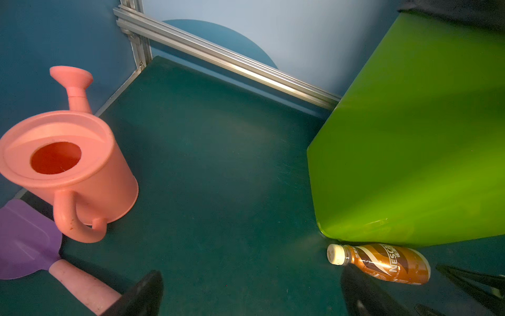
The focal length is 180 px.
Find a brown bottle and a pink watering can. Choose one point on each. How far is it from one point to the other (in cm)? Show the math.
Brown bottle: at (393, 263), depth ≈ 30.1 cm
Pink watering can: at (62, 157), depth ≈ 20.2 cm
Difference across the image ≈ 48.7 cm
Depth difference = 30.1 - 20.2 = 9.9 cm
Straight-line distance = sqrt(difference across the image^2 + depth difference^2) = sqrt(48.7^2 + 9.9^2) = 49.7 cm
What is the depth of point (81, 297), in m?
0.203
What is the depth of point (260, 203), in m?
0.347
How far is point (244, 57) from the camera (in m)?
0.416
